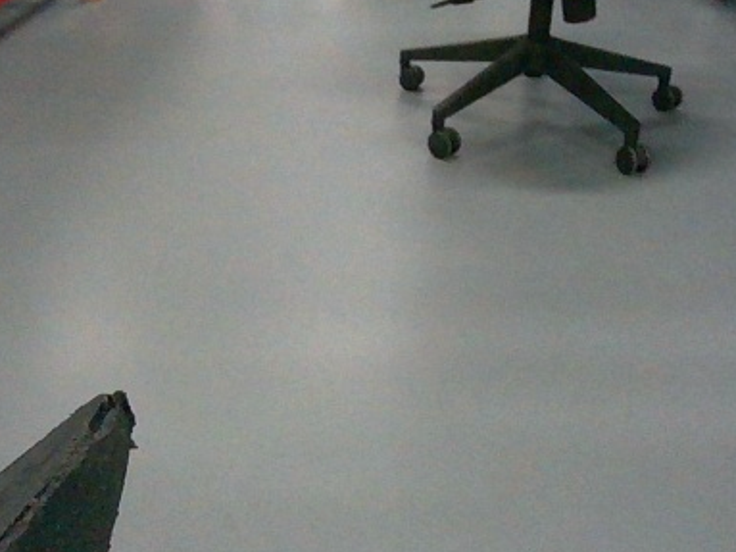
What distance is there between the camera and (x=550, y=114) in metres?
1.73

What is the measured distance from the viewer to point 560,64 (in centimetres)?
158.1

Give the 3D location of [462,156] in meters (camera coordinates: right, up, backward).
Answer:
(0.187, 0.239, -1.531)

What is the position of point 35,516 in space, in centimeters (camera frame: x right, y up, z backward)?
(-3.4, -2.5, -8.0)

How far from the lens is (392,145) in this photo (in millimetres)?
1571

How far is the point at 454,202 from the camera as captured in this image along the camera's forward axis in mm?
1373

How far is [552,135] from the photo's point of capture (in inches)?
64.25

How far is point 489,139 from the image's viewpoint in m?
1.61

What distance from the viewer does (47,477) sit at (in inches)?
3.27

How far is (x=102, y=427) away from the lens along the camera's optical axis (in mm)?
95

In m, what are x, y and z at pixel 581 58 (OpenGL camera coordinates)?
(0.467, 0.477, -1.667)

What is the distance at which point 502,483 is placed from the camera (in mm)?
846
